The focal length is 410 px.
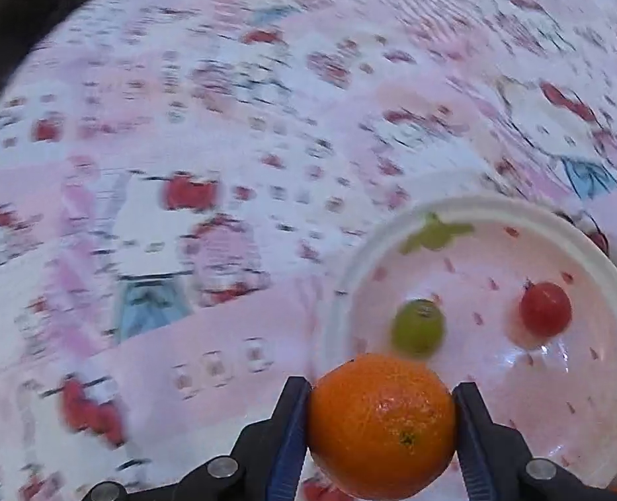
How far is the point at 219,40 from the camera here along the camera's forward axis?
38.4 centimetres

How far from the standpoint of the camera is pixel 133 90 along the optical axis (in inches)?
13.06

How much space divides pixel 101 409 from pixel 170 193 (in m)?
0.15

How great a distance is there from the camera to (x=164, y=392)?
0.20 metres

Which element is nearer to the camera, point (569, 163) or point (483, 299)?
point (483, 299)

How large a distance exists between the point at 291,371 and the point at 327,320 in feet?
0.11

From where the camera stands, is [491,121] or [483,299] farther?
[491,121]

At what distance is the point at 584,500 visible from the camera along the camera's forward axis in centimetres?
5.1

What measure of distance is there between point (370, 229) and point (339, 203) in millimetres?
29

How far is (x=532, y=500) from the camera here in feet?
0.19

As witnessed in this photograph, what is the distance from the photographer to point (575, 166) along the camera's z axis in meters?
0.26

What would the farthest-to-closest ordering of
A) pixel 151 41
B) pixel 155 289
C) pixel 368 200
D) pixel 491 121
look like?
pixel 151 41
pixel 491 121
pixel 368 200
pixel 155 289

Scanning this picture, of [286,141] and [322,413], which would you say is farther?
[286,141]

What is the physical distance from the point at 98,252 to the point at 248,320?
12.1 cm

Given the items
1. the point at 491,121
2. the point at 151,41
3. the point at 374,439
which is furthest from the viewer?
the point at 151,41

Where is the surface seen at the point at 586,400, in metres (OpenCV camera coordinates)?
(0.163, 0.088, 0.188)

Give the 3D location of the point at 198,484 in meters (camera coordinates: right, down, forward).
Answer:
(-0.024, 0.046, 0.071)

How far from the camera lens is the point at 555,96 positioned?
0.976ft

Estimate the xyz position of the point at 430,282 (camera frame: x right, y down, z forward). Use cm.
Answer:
(7.4, 1.9, 23.9)

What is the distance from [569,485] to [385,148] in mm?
255

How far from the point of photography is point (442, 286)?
239 millimetres

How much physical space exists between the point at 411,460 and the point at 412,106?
0.29 meters

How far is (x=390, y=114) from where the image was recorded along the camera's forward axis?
309mm
